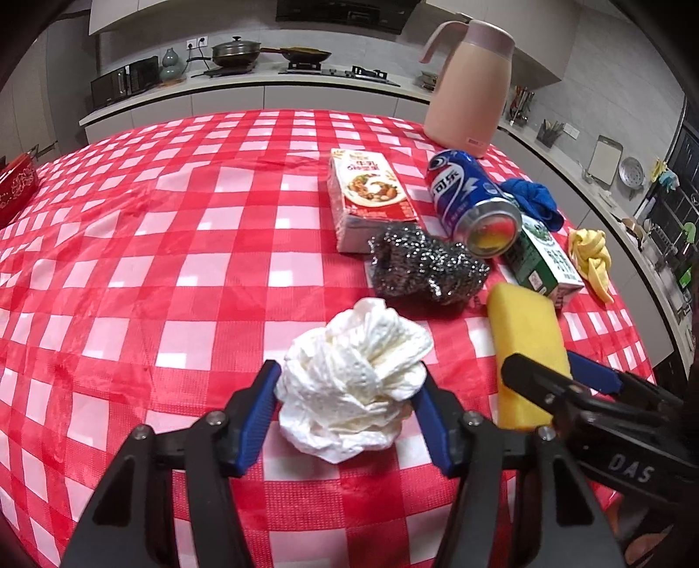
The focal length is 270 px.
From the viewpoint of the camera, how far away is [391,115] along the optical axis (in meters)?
1.338

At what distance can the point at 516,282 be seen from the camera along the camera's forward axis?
7.97 inches

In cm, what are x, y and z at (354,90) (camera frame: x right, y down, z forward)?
(7.6, -117.6, 118.5)

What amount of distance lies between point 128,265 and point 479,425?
230 millimetres

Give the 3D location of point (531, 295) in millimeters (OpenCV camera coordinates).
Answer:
(139, -2, 159)

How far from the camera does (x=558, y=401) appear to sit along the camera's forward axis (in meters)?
0.082

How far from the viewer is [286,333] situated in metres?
0.145

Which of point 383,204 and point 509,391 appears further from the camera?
point 383,204

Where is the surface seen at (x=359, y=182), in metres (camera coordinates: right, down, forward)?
(0.014, -0.089, 0.195)

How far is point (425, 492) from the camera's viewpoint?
0.101m

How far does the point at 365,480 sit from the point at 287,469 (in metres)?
0.036

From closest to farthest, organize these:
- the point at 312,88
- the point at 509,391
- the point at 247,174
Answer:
the point at 509,391 → the point at 247,174 → the point at 312,88

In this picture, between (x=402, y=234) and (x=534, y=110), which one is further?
(x=534, y=110)

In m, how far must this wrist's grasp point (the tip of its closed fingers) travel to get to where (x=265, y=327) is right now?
0.048

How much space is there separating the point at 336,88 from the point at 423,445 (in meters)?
1.631

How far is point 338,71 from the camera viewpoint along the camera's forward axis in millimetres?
1216

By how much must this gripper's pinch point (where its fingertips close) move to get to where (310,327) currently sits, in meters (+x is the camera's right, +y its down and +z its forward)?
(-0.017, -0.018, 0.019)

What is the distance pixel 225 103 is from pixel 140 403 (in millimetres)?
1630

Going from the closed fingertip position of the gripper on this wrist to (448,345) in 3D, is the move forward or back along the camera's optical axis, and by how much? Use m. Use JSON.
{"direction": "forward", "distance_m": 0.024}

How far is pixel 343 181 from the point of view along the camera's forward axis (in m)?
0.191

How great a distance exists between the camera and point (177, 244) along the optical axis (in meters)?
0.172

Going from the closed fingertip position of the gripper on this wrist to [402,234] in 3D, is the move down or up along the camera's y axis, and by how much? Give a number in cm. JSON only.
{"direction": "up", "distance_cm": 7.0}

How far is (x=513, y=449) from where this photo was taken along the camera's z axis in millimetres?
60

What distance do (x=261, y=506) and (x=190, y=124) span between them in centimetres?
52.4

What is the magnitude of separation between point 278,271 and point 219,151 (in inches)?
8.76

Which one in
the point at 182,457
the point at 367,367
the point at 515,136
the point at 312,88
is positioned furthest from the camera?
the point at 515,136
